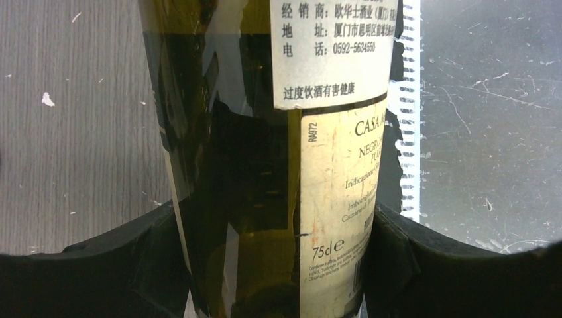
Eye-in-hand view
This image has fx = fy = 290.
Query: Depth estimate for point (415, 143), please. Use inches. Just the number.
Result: 11.5
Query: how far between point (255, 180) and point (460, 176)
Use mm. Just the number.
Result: 312
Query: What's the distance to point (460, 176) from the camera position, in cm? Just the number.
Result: 30.8
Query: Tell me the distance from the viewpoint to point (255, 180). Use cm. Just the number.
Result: 6.9
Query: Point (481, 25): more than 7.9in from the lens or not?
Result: yep
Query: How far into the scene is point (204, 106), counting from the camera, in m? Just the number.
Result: 0.066
